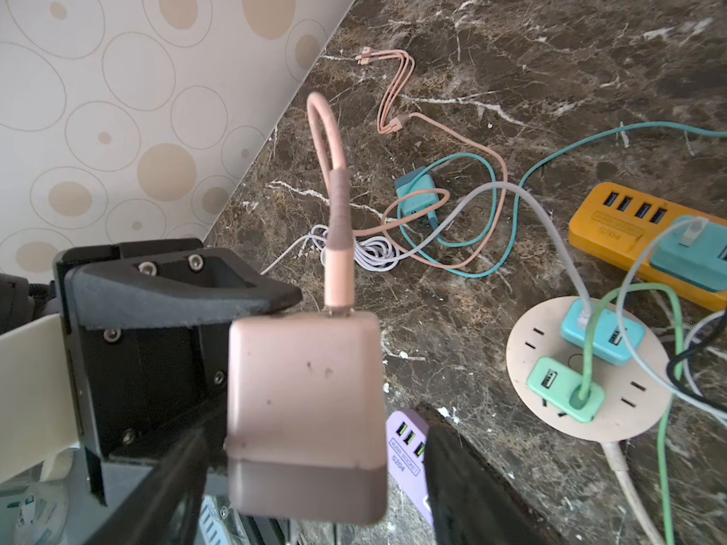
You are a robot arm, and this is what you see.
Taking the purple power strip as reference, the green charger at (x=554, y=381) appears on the right side in the photo.
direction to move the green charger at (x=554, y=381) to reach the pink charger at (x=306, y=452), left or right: left
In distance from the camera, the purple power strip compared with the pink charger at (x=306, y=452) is farther.
